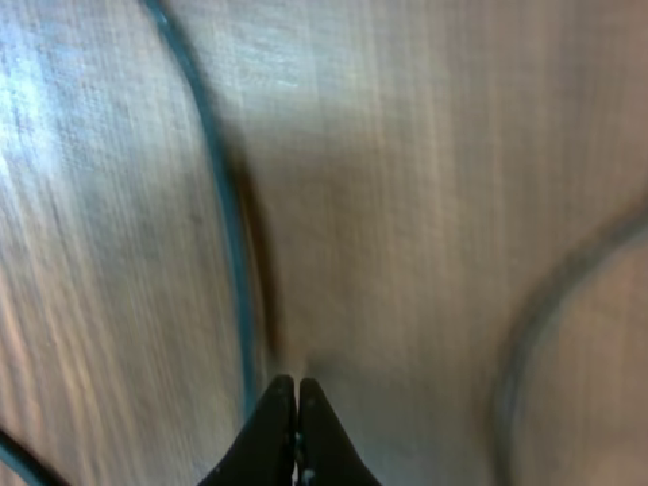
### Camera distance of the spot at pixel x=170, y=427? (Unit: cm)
10.5 centimeters.

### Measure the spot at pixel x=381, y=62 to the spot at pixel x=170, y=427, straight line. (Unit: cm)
9.7 centimeters.

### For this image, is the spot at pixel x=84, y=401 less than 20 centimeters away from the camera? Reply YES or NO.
YES.

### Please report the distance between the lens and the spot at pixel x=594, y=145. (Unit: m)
0.102 meters.

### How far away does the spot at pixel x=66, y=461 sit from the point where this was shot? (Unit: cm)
10.4 centimeters.

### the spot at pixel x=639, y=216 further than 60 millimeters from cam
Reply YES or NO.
YES.

